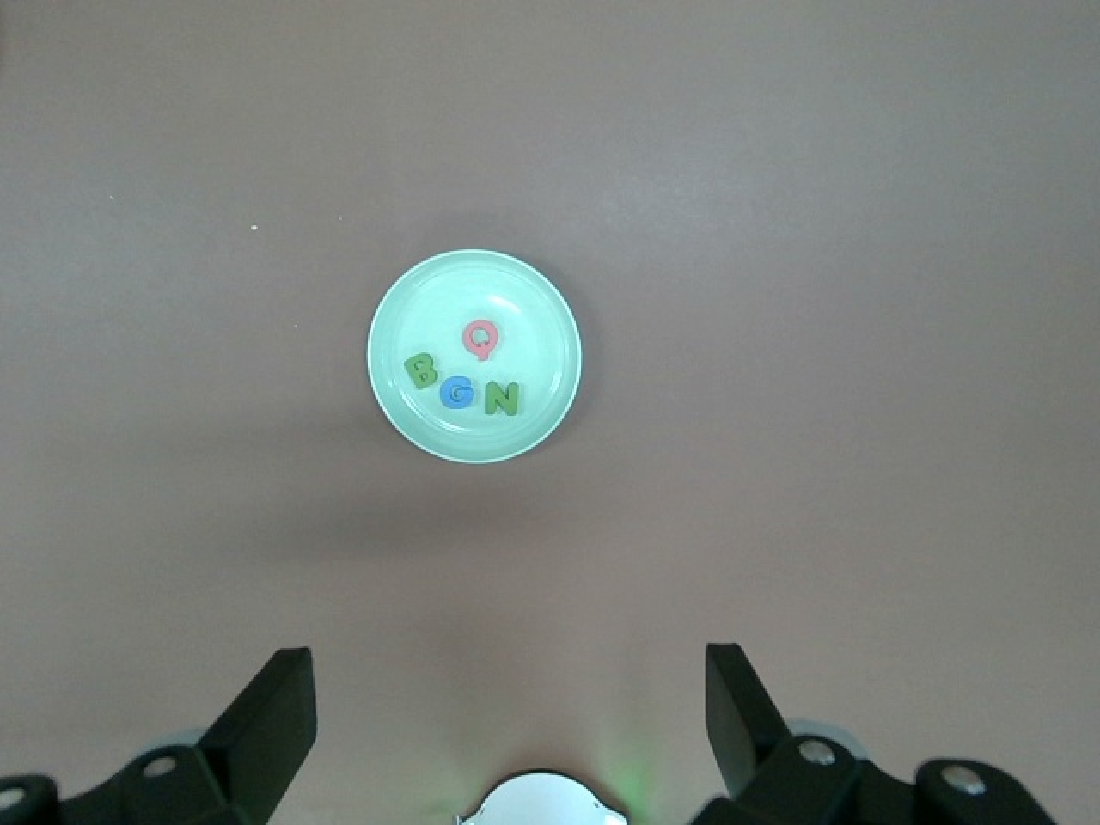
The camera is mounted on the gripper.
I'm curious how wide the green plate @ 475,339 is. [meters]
0.198
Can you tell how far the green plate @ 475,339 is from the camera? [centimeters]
63.2
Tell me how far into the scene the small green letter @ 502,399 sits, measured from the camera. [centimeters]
64.1
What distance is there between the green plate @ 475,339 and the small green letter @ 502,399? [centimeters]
6.3
